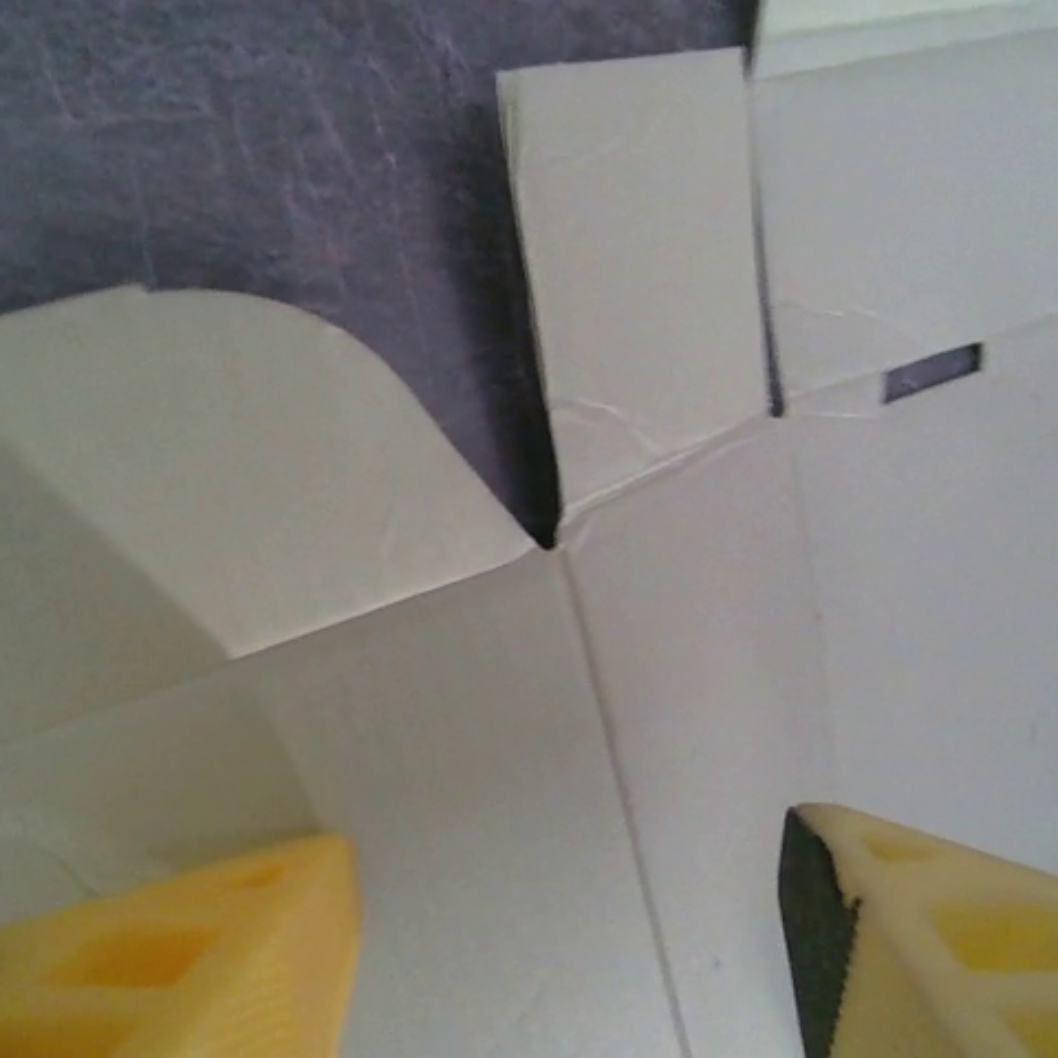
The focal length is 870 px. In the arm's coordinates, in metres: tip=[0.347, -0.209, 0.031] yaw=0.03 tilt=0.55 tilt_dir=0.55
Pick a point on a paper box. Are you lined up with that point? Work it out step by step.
Paper box: at (633, 662)
Spot straight below the gripper: (502, 785)
Error right in the picture ≈ 0.018 m
Error up in the picture ≈ 0.013 m
Picture right, in the arm's axes = (cos(yaw), sin(yaw)) = (cos(0.03), sin(0.03)) = (1.000, 0.030)
Picture up, in the arm's axes = (-sin(yaw), cos(yaw)) = (-0.030, 1.000)
Move = error right × picture right + error up × picture up = 0.018 × (1.000, 0.030) + 0.013 × (-0.030, 1.000) = (0.018, 0.014) m
Target = tip + move = (0.347, -0.209) + (0.018, 0.014) = (0.365, -0.195) m
Length of the move = √(0.018² + 0.014²) = 0.023 m
Lined up (within 0.02 m)? 0.023 ≥ 0.02, so no
